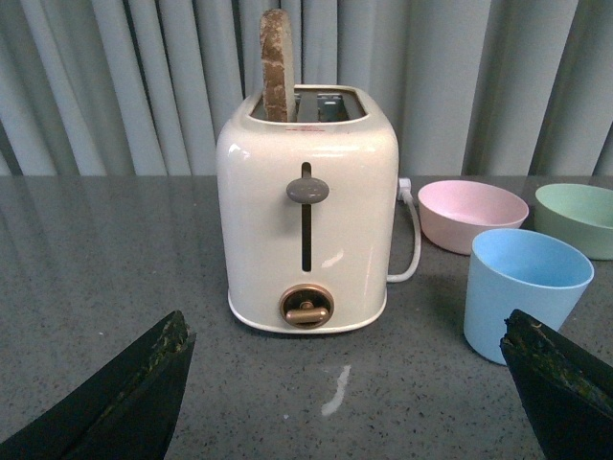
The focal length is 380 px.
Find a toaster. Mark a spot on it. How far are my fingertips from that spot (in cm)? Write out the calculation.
Where the fingertips would meet: pixel (339, 316), depth: about 10.2 cm
Toaster: pixel (307, 184), depth: about 21.3 cm
Ahead = object depth - fingertip depth = 21.3 - 10.2 = 11.1 cm
Right of the fingertips: about -0.8 cm
Down from the fingertips: about -5.0 cm
Distance = sqrt(ahead^2 + right^2 + down^2) = sqrt(11.1^2 + (-0.8)^2 + (-5.0)^2) = 12.2 cm
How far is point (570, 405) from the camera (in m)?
0.077
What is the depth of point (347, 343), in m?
0.299
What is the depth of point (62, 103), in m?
0.550
